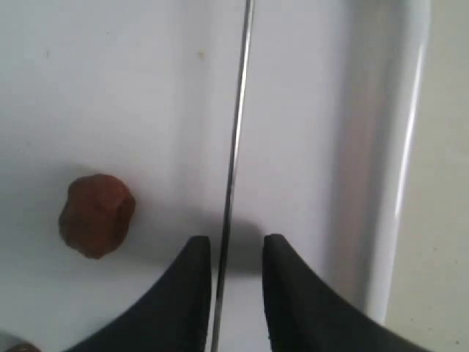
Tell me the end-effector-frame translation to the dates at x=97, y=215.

4.4 cm to the left, 1.8 cm up, 0.1 cm forward

